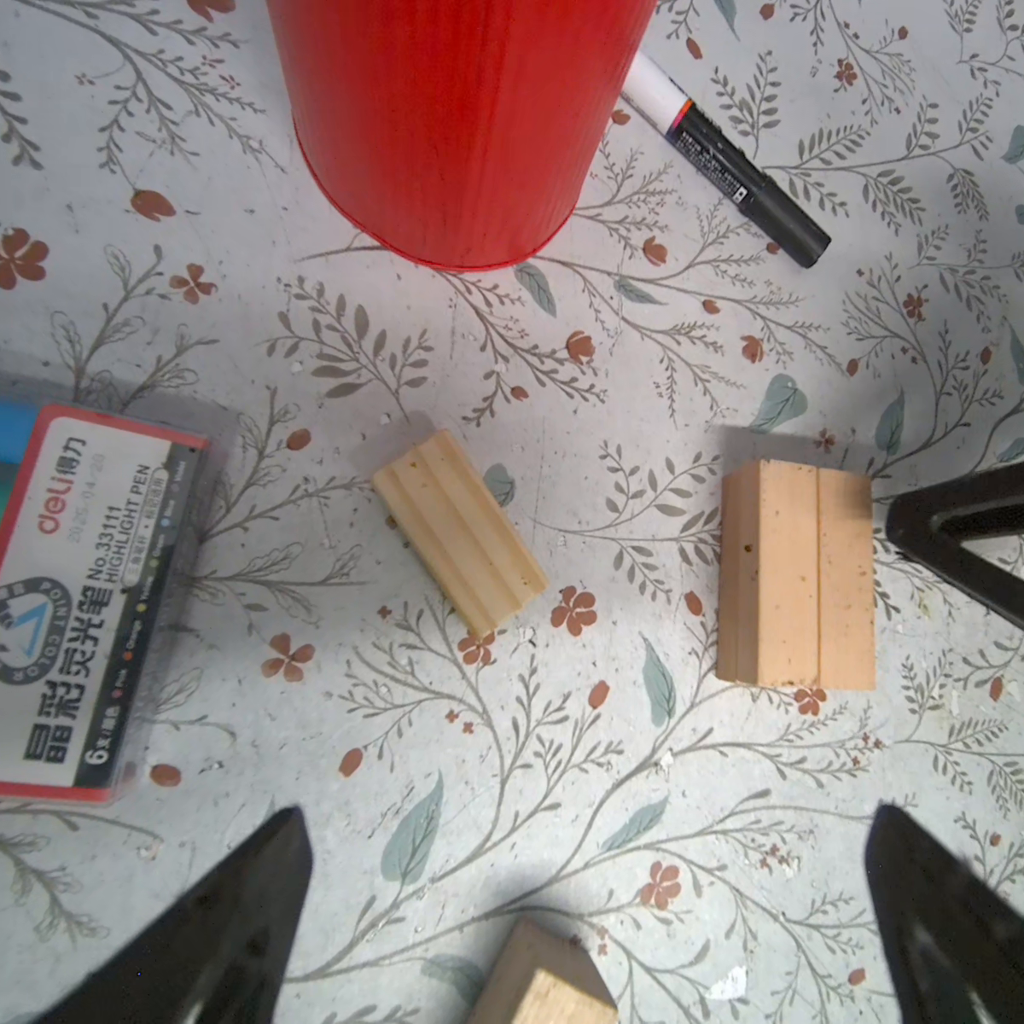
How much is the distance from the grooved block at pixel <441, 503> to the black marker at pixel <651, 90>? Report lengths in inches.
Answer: 7.0 inches
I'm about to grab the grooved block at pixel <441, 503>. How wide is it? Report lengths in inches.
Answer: 1.2 inches
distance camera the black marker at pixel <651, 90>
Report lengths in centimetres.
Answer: 23.2 centimetres
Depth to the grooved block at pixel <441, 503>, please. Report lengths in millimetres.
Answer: 185 millimetres
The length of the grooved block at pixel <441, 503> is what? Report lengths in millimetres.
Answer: 59 millimetres
